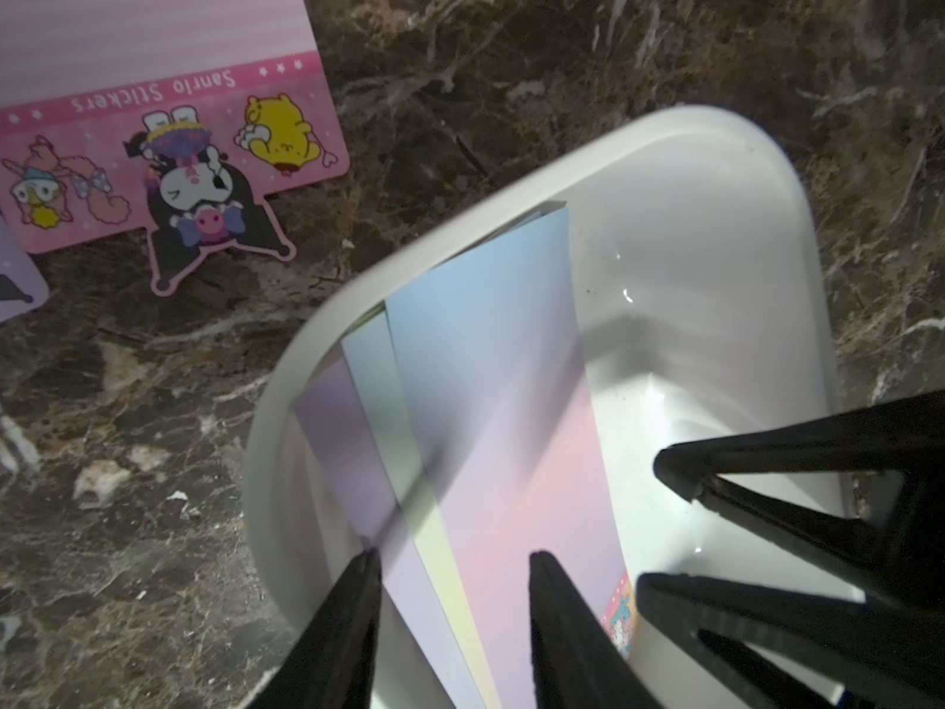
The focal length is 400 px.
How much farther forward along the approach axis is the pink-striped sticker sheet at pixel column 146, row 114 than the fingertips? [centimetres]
6.7 centimetres along the approach axis.
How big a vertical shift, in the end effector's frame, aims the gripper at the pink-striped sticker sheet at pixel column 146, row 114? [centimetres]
Looks like 9.2 centimetres up.
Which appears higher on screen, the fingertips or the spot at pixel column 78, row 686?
In the image, the fingertips appear higher than the spot at pixel column 78, row 686.
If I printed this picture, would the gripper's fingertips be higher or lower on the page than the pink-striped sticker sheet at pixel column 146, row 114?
In the picture, the gripper's fingertips appear lower than the pink-striped sticker sheet at pixel column 146, row 114.
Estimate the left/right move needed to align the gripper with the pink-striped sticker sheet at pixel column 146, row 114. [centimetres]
About 8.6 centimetres left.
